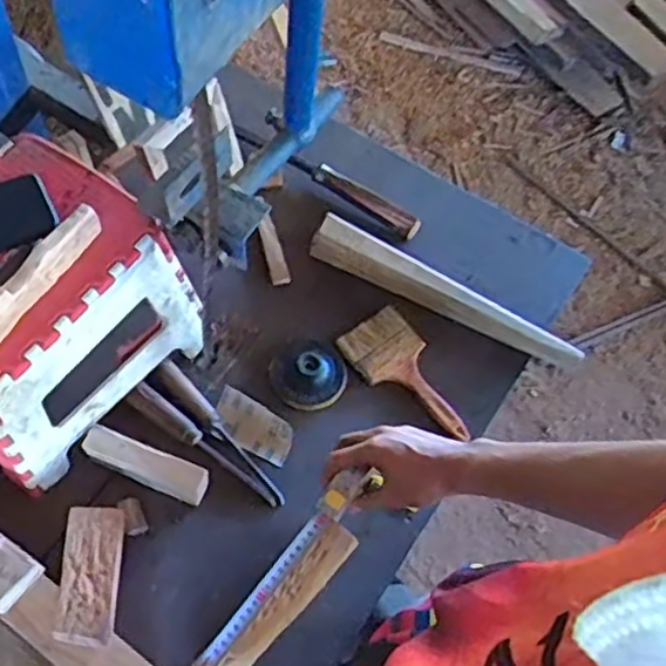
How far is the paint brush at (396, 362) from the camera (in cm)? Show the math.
Opposite edges: (361, 322), (466, 440)
Physical size across the view ≈ 19.3 cm
Size in pixels = sqrt((466 - 361)^2 + (440 - 322)^2) = 158 px
Focal length ≈ 750 px
Distance from the camera = focal length * physical size / size in pixels = 750 * 19.3 / 158 = 91.6 cm
